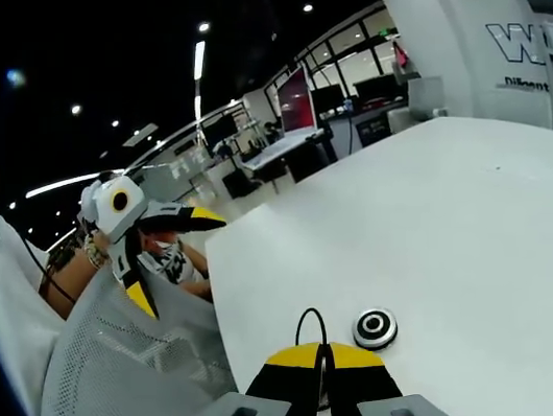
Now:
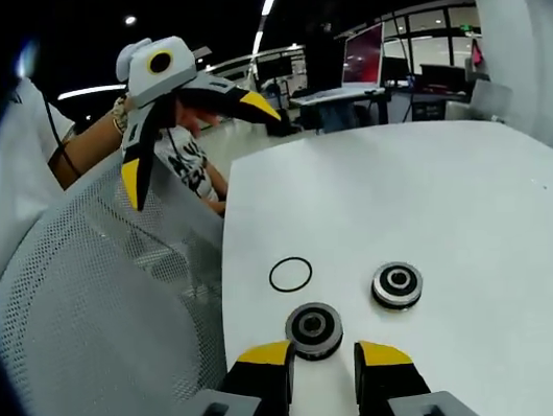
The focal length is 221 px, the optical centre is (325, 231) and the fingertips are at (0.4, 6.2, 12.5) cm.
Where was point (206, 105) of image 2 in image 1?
[163, 227]
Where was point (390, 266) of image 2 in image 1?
[364, 314]
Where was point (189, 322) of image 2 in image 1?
[208, 398]
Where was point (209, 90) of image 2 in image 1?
[161, 215]
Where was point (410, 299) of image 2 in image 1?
[388, 336]
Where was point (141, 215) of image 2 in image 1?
[139, 322]
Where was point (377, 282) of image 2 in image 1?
[356, 332]
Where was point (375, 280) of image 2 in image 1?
[354, 331]
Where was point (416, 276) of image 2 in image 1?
[388, 316]
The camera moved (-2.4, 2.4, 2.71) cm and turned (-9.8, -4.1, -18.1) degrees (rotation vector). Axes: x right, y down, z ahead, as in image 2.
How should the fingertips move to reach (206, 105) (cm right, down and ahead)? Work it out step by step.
Same point in image 1: (163, 227)
Lens distortion: too large to triangulate
Depth by eye ≈ 17.7 cm
Right of the camera ≈ -12.3 cm
Down from the camera ≈ -13.1 cm
Offset = (right, down, depth) − fingertips = (-12.3, -13.1, 17.7) − (0.4, 6.2, 12.5) = (-12.7, -19.3, 5.2) cm
Between the fingers? no
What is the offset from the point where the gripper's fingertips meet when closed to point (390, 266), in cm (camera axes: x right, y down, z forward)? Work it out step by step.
Same point in image 1: (364, 314)
Lens distortion: small
Without the rotation = (364, 314) rotated by (9.8, 4.1, 18.1) degrees = (357, 284)
Parallax in x = 357 − 390 = -33 px
Pixels from centre = 357 − 325 = 32 px
Depth = (focal length × move right − pixels from centre × move ahead) ÷ parallax = (221 × (-2.4) − 32 × 2.71) ÷ (-33) = (-530.4 − 86.72) ÷ (-33) = -617.12 ÷ (-33) = 18.7 cm
Right of the camera ≈ 5.8 cm
Down from the camera ≈ 3.0 cm
Offset = (right, down, depth) − fingertips = (5.8, 3.0, 18.7) − (0.4, 6.2, 12.5) = (5.4, -3.2, 6.2) cm
Between the fingers? no
